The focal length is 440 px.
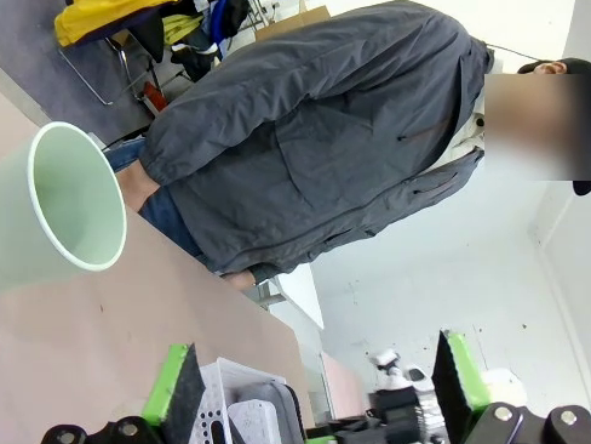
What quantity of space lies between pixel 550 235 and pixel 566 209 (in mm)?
415

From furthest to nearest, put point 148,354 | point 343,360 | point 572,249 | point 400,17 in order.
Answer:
point 343,360, point 572,249, point 400,17, point 148,354

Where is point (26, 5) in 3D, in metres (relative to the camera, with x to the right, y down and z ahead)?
(-1.235, -0.999, 1.572)

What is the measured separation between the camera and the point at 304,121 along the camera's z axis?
695mm

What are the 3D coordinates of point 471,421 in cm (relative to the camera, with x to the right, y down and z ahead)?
(4.3, 4.8, 9.2)

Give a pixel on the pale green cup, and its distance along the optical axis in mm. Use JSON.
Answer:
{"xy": [17, 233], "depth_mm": 192}

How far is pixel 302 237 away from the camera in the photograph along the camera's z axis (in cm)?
79.7

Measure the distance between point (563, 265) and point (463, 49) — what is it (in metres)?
2.940

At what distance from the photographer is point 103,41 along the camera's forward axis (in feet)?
7.458

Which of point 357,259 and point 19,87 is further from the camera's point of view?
point 357,259

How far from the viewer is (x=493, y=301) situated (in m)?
3.285

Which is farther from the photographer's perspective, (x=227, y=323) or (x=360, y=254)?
(x=360, y=254)

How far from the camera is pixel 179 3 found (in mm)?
2265

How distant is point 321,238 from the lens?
0.826 meters

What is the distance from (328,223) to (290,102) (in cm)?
24.5

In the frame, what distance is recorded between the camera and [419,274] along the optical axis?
11.829 feet

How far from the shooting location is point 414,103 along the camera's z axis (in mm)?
672

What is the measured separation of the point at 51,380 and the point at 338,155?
53.1cm
